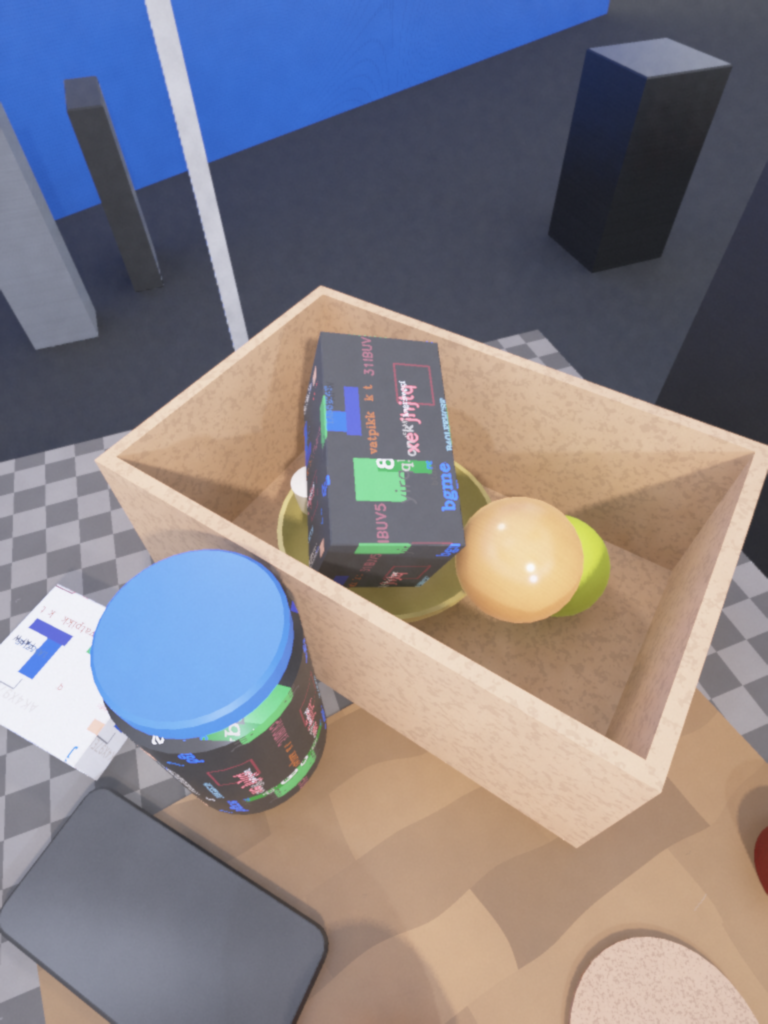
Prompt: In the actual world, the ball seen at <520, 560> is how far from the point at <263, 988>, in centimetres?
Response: Somewhere around 22.5 centimetres.

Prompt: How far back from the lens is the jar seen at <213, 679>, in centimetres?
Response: It's roughly 21.6 centimetres from the lens.

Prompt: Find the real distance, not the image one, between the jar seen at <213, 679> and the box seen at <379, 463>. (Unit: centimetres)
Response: Roughly 13.4 centimetres in a straight line.

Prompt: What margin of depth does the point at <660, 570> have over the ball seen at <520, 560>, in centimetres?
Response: 12.1 centimetres.

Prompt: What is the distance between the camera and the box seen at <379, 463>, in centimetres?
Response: 29.8 centimetres.

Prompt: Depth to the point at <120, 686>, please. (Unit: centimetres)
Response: Close to 21.4 centimetres.

